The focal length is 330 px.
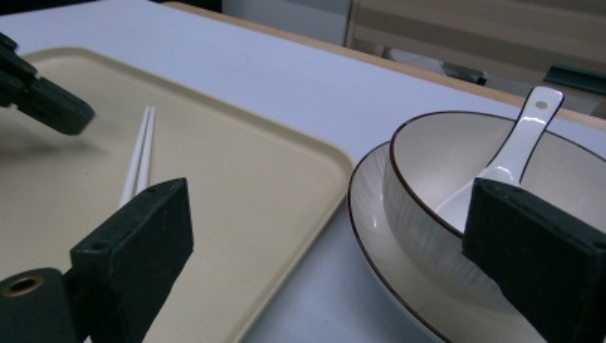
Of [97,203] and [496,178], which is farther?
[97,203]

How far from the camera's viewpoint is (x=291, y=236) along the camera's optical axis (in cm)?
19.6

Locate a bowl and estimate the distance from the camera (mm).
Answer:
[433, 173], 193 mm

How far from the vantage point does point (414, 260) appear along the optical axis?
150 mm

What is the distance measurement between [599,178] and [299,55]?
1.160ft

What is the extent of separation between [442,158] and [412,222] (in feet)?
0.240

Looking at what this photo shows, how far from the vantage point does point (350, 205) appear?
18.3cm

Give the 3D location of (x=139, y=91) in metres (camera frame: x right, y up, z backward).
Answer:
(-0.163, 0.080, -0.321)

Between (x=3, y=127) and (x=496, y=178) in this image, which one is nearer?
(x=496, y=178)

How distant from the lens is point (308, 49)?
46.1 cm

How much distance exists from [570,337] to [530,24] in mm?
1359

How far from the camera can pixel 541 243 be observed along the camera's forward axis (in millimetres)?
69

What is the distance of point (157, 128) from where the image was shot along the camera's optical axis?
0.273 metres

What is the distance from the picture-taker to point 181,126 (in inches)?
11.03

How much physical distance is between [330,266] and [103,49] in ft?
1.311

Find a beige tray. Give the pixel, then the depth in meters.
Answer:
[230, 190], 0.223 meters

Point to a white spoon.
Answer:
(515,143)

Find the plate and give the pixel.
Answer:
(379, 218)

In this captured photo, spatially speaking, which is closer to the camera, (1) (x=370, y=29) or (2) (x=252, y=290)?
(2) (x=252, y=290)

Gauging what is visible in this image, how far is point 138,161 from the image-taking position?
0.238 m

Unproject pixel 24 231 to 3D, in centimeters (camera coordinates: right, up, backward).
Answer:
(-15.9, -3.5, -18.2)
